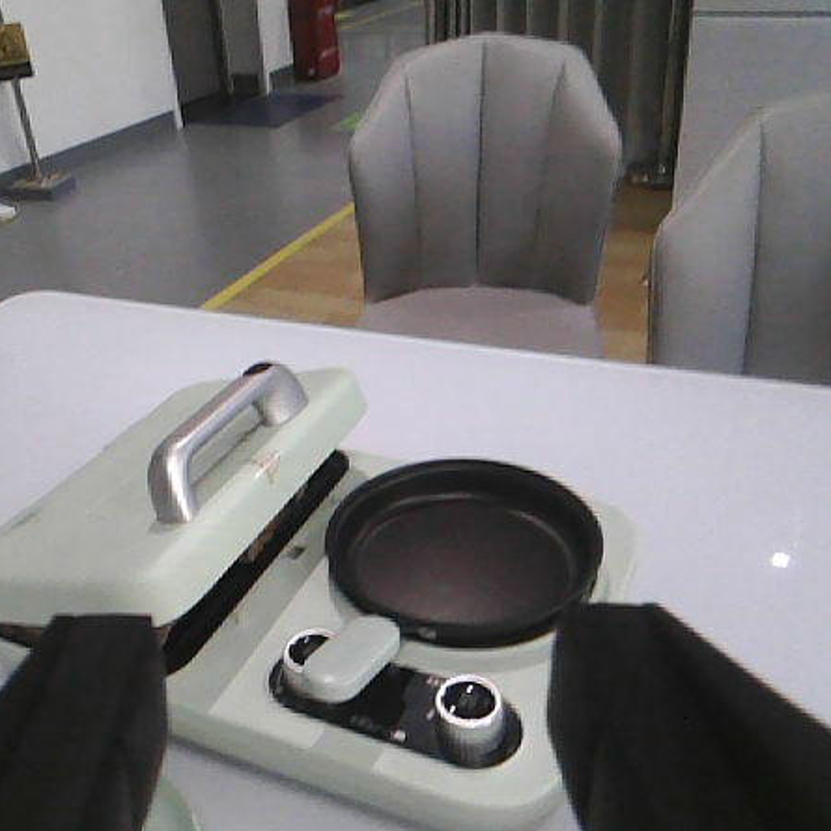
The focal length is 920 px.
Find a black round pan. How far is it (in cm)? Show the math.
Position in the image: (471, 551)
Edge pixels: (327, 553), (600, 553)
Span in the image = 600 - 327 = 273 px
True span ≈ 15.8 cm
Distance from the camera = focal length × true span / span in the image = 920 × 15.8 / 273 = 53.2 cm
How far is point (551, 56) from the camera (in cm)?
165.7
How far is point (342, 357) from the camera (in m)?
0.937
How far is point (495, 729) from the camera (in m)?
0.432
